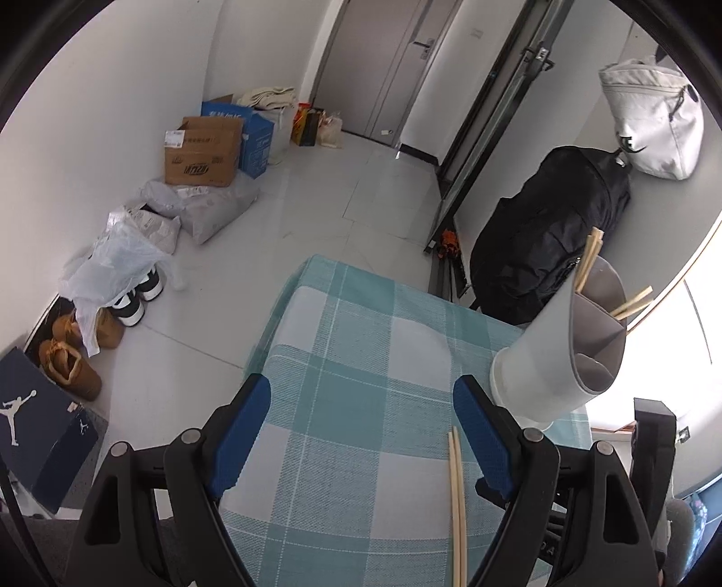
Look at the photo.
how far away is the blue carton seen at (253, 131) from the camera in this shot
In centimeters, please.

90.4

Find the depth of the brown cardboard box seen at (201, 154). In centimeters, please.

71.5

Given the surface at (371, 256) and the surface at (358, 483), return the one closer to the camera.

surface at (358, 483)

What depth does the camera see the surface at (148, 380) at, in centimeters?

51.0

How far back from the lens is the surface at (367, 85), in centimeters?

175.5

